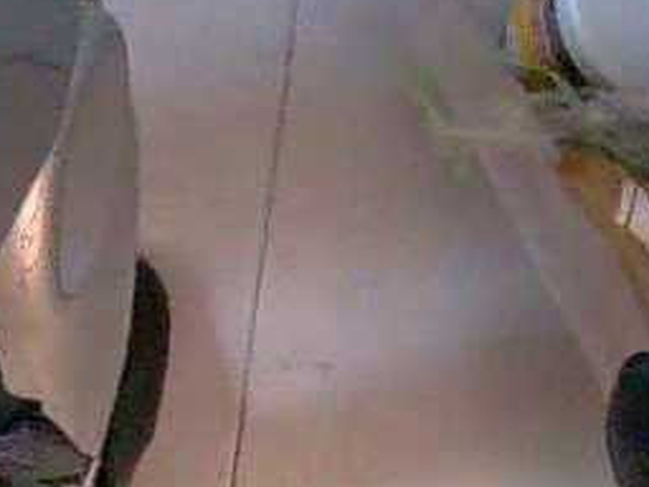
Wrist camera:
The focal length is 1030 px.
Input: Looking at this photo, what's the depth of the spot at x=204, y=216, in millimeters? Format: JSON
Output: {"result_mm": 590}
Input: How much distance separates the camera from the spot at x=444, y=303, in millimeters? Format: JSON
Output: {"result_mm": 585}
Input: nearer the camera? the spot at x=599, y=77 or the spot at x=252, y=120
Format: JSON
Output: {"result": "spot at x=599, y=77"}
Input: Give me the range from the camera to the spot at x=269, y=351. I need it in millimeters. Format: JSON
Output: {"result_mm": 574}
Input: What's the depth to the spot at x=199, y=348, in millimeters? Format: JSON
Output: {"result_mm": 573}
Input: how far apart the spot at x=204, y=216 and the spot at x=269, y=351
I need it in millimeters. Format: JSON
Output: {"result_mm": 86}
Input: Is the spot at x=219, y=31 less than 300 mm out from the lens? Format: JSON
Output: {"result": false}
